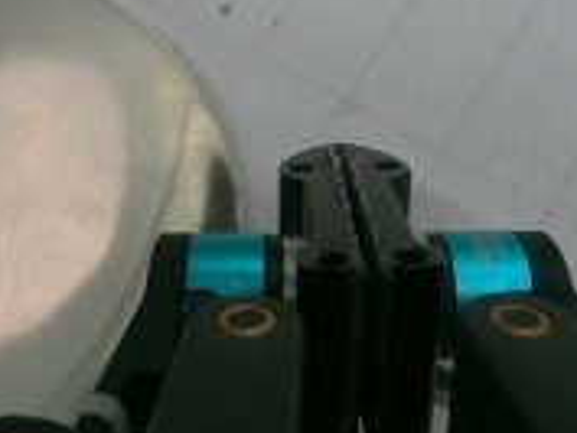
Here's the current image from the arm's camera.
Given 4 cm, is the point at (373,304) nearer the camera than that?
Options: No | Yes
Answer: No
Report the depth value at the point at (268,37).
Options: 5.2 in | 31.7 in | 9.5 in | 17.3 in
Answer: 5.2 in
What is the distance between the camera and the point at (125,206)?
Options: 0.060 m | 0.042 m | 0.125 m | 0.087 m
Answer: 0.125 m
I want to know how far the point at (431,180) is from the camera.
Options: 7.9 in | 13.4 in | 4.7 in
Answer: 4.7 in
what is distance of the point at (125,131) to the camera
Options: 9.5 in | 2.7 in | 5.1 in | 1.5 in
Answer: 5.1 in
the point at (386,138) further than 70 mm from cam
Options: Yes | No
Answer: Yes
